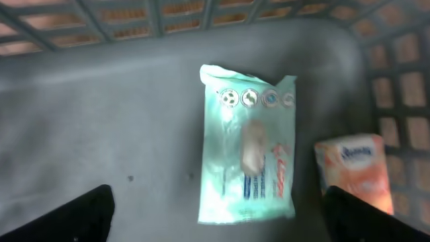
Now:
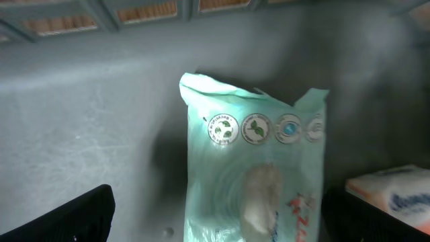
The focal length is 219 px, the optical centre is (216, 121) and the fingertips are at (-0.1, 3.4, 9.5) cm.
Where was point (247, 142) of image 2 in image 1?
[244, 106]
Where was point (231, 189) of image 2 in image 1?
[234, 138]
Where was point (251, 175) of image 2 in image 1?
[246, 127]
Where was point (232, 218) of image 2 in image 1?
[234, 159]
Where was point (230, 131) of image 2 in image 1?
[233, 99]
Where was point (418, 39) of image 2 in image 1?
[359, 45]
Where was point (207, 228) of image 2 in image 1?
[218, 167]
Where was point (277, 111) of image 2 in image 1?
[263, 87]
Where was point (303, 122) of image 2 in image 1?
[279, 94]
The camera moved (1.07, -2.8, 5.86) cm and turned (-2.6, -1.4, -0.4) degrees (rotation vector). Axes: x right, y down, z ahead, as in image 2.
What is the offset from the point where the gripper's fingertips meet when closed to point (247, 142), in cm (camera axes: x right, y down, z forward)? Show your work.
Same point in image 1: (244, 106)
Lens distortion: small
Corrected for the turn = (244, 106) rotated by (2.6, 1.4, 0.4) degrees = (250, 96)
Parallax in y = 96 - 142 = -46 px
Pixels from centre = 96 - 121 = -25 px
Depth = (focal length · move down - pixels from centre · move ahead) / parallax = (219 · (-2.8) - (-25) · 5.86) / (-46) = (-613.2 - (-146.5)) / (-46) = -466.7 / (-46) = 10.1 cm
Right of the camera = (x - centre x) · depth / focal length = (247 - 216) · 10.1 / 219 = 1.4 cm
Down from the camera = (y - centre y) · depth / focal length = (142 - 121) · 10.1 / 219 = 1.0 cm
Offset = (right, down, depth) - fingertips = (1.4, 1.0, 10.1) - (-0.1, 3.4, 9.5) = (1.5, -2.4, 0.6) cm
Between the fingers? no
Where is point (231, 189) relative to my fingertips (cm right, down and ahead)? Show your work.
Same point in image 1: (234, 138)
Lens distortion: small
Corrected for the turn = (234, 138) rotated by (2.6, 1.4, 0.4) degrees = (239, 128)
Parallax in y = 128 - 189 = -61 px
Pixels from centre = 128 - 121 = 7 px
Depth = (focal length · move down - pixels from centre · move ahead) / parallax = (219 · (-2.8) - 7 · 5.86) / (-61) = (-613.2 - 41.02) / (-61) = -654.22 / (-61) = 10.7 cm
Right of the camera = (x - centre x) · depth / focal length = (231 - 216) · 10.7 / 219 = 0.7 cm
Down from the camera = (y - centre y) · depth / focal length = (189 - 121) · 10.7 / 219 = 3.3 cm
Offset = (right, down, depth) - fingertips = (0.7, 3.3, 10.7) - (-0.1, 3.4, 9.5) = (0.8, -0.1, 1.2) cm
Between the fingers? maybe
